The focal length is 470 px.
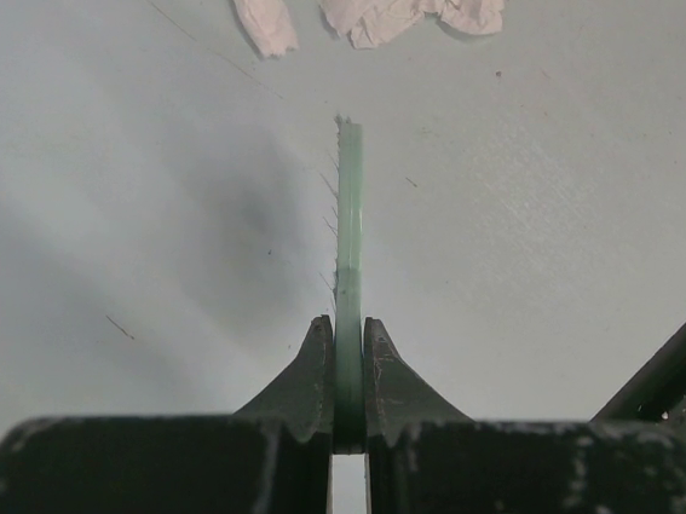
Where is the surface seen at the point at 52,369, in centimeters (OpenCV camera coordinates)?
(-21.2, 8.2, 34.8)

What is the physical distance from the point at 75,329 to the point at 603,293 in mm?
401

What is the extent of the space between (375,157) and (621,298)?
224mm

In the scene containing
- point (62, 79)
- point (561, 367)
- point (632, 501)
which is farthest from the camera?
point (561, 367)

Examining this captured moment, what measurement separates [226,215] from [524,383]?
0.263 metres

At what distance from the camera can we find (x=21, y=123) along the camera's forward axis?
1.111ft

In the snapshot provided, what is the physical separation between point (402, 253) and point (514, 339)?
11.2 centimetres

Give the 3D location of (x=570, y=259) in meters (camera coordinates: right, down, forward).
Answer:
(0.178, 0.002, 0.362)

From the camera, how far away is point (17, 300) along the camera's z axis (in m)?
0.345

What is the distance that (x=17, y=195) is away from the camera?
1.119 feet

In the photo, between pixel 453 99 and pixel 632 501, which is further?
pixel 453 99

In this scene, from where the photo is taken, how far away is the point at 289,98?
34.6cm

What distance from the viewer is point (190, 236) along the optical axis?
0.348 meters

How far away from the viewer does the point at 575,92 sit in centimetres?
35.5

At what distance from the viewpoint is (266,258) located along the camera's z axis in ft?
1.152

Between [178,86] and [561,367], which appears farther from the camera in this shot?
[561,367]

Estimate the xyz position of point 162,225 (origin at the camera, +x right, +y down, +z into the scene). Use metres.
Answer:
(-0.131, -0.023, 0.346)

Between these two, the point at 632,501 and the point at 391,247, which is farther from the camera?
the point at 391,247

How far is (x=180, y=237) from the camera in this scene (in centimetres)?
34.7

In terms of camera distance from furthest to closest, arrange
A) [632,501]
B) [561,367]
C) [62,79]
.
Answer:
[561,367]
[62,79]
[632,501]

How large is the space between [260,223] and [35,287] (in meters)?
0.168

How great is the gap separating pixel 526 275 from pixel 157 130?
0.968 ft

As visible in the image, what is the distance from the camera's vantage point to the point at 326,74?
1.135 feet
